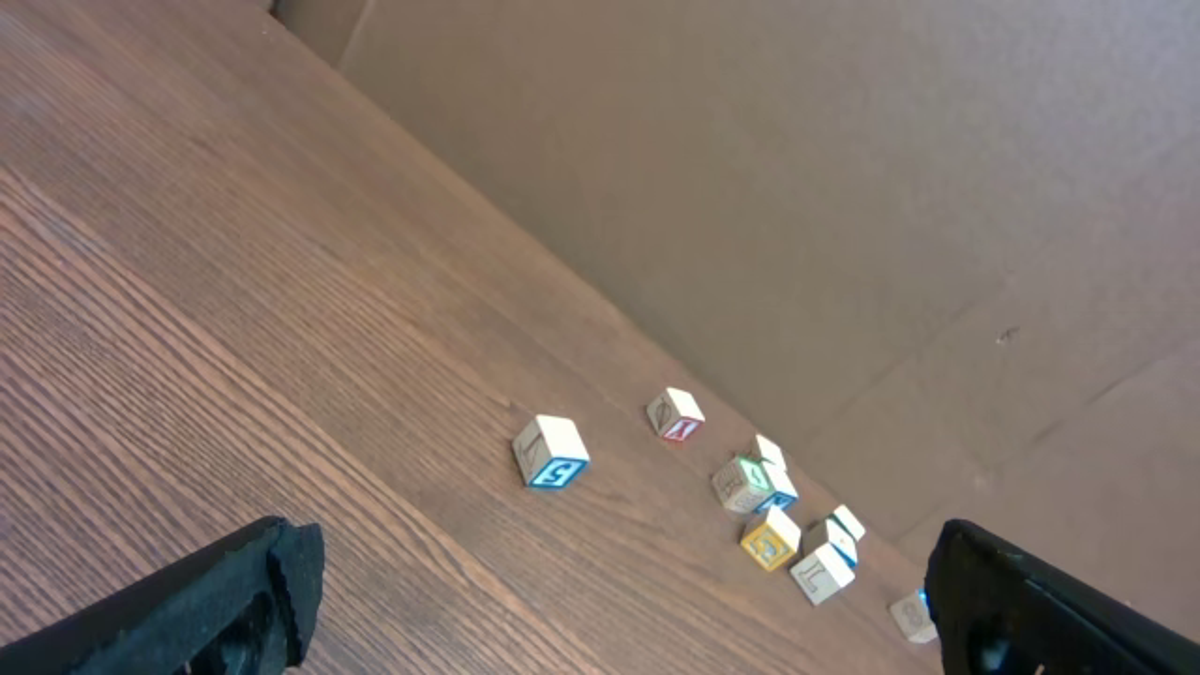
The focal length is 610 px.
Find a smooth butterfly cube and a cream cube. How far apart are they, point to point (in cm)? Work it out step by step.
Smooth butterfly cube: at (773, 533), depth ≈ 44.4 cm
Cream cube: at (548, 447), depth ≈ 34.7 cm
Difference in the image plane ≈ 17.5 cm
Depth difference = 44.4 − 34.7 = 9.7 cm
Distance = √(difference in the image plane² + depth difference²) = √(17.5² + 9.7²) = 20.0 cm
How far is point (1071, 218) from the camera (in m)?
0.52
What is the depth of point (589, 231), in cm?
64.6
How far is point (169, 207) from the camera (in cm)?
33.9
